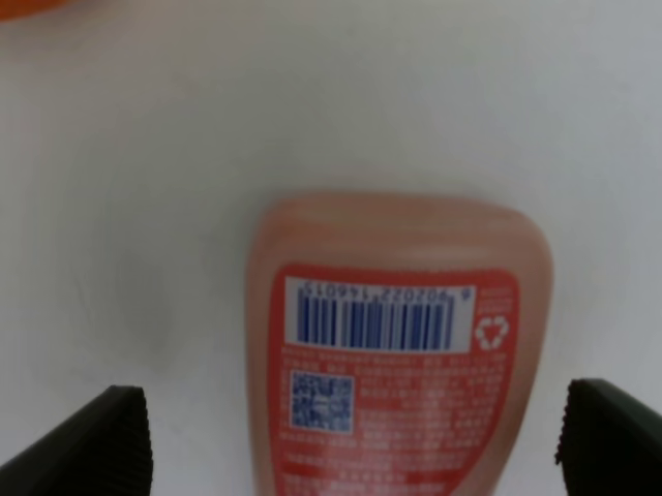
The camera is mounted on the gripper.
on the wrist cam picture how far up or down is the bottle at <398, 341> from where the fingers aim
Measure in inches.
up 0.9
